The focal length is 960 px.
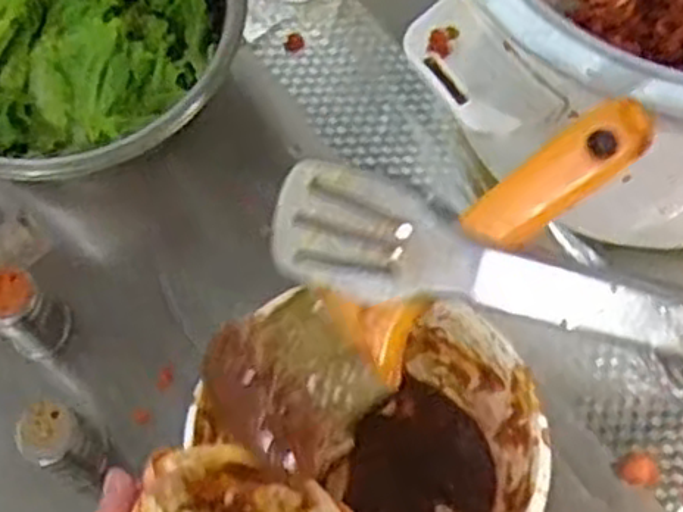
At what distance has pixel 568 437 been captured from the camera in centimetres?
63.6

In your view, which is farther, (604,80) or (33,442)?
(33,442)

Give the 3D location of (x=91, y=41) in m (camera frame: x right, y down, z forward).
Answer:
(-0.179, -0.153, 0.685)

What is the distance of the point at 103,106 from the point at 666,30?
38.6 centimetres

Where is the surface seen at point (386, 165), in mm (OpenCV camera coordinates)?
(35, -70, 742)

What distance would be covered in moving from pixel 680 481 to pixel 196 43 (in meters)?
0.460

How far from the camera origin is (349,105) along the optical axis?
76.2 centimetres

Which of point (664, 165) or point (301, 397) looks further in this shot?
point (664, 165)

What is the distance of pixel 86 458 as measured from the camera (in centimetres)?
61.8

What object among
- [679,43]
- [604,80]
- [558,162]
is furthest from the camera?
[679,43]

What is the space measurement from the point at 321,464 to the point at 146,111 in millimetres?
424

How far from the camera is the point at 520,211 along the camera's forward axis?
0.310m

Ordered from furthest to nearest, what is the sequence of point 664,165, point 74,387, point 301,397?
point 74,387, point 664,165, point 301,397

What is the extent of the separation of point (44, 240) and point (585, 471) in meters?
0.426

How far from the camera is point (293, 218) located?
13.20 inches

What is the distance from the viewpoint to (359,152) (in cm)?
74.6

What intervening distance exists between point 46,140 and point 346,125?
0.747ft

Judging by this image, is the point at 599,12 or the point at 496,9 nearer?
the point at 496,9

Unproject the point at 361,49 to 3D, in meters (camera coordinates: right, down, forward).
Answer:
(0.016, -0.167, 0.779)

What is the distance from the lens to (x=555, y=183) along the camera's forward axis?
1.000ft

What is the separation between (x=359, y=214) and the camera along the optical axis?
0.325 m

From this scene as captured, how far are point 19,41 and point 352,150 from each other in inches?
10.63

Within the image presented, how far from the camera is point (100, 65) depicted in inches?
26.99
